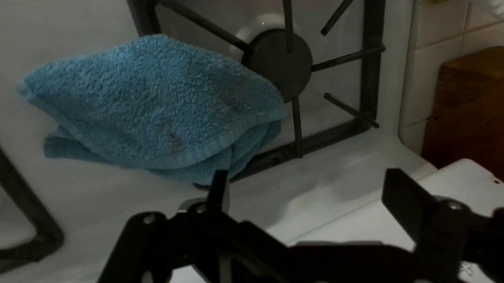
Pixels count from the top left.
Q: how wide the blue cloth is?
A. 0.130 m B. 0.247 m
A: A
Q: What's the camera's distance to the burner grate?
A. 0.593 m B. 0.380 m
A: B
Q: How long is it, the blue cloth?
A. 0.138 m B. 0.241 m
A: B
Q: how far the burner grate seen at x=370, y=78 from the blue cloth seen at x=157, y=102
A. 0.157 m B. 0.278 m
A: B
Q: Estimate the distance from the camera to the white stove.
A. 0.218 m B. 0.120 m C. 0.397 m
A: C
